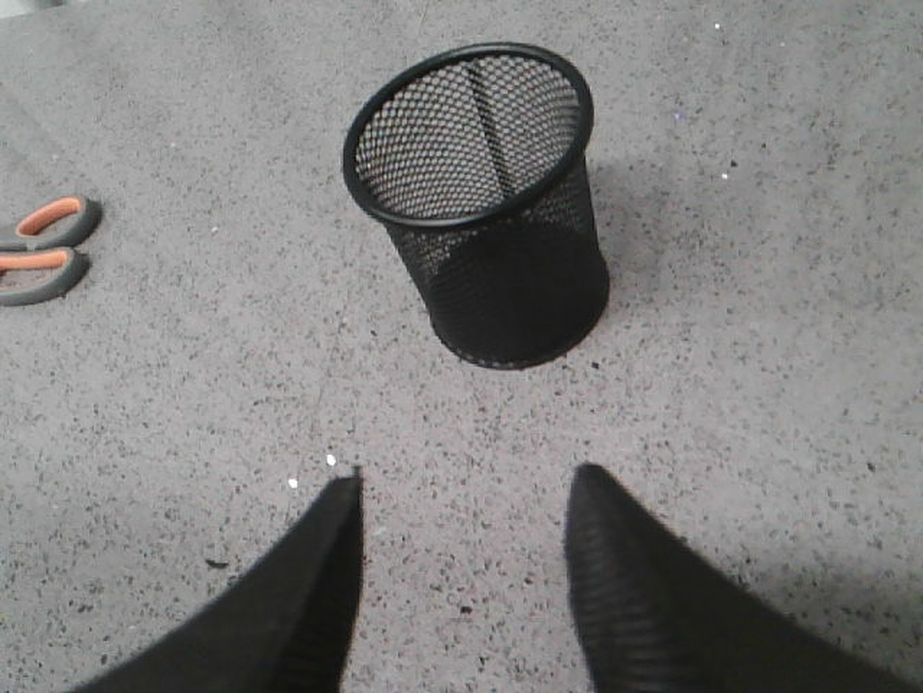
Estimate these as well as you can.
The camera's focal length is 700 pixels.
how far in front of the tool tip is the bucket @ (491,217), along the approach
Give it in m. 0.118 m
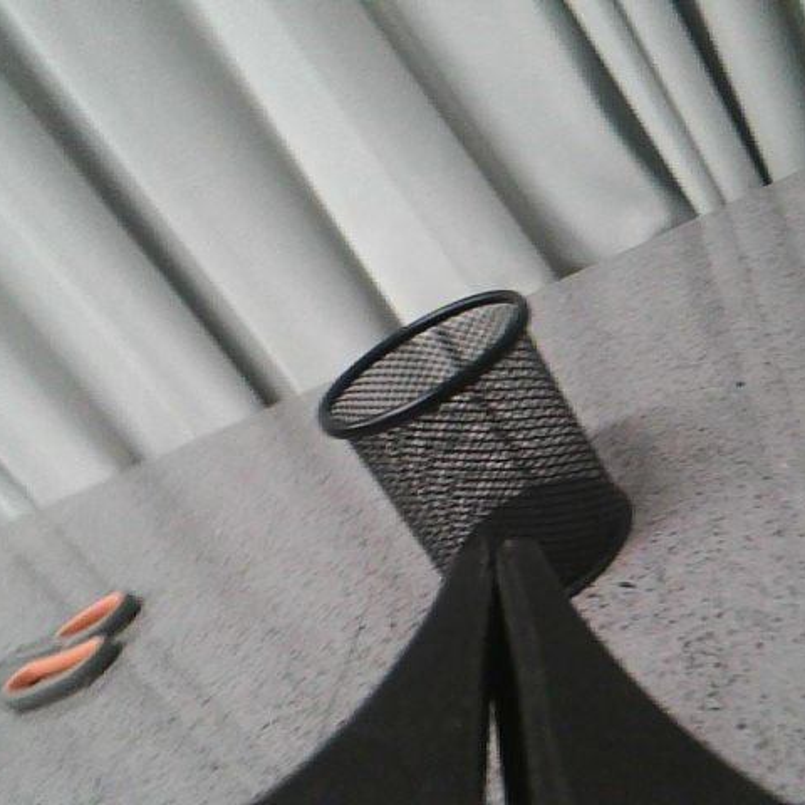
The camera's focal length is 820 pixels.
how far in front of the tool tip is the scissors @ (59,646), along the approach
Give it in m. 0.291 m
